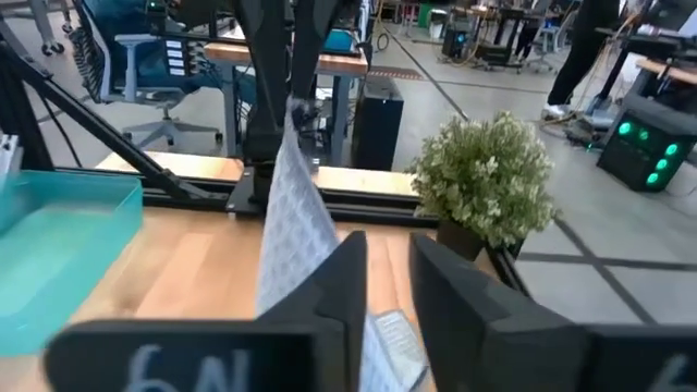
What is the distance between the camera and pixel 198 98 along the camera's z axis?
10.288 ft

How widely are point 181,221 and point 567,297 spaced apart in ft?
5.714

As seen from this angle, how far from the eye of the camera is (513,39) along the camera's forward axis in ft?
15.795

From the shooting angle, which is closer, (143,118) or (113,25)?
(113,25)

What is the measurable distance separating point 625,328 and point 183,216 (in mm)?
623

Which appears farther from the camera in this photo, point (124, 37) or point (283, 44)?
point (124, 37)

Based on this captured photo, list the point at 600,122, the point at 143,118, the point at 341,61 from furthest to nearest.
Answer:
the point at 600,122
the point at 143,118
the point at 341,61

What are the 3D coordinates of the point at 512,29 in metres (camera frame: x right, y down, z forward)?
(2.227, -2.260, 4.781)

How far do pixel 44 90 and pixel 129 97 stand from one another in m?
1.976

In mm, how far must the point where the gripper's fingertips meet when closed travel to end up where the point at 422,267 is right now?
20

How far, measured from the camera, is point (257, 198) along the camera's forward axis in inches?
23.23

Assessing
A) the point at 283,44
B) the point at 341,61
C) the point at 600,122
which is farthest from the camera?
the point at 600,122

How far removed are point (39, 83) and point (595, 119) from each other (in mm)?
4034

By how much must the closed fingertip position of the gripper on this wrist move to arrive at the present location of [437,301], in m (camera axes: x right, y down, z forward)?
(0.010, 0.005, -0.027)

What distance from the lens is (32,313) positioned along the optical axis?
0.350 meters

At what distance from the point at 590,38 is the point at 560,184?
57.23 inches

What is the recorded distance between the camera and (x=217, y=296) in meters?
0.452

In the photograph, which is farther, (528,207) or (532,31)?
(532,31)

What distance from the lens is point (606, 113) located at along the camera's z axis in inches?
132.42

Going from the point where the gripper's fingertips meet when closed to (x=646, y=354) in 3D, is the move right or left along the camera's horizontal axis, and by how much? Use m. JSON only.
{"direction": "right", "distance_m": 0.021}

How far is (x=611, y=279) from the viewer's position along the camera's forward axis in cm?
178.9

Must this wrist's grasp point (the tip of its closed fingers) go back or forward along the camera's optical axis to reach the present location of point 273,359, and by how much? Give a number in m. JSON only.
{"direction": "back", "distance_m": 0.072}

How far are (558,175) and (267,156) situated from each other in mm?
2838

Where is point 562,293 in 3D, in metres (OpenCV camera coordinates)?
(1.013, 0.453, 1.669)

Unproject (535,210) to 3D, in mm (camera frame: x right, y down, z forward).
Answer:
(228, 16, 431)

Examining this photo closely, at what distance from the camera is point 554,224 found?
2.168 meters

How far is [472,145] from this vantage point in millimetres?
442
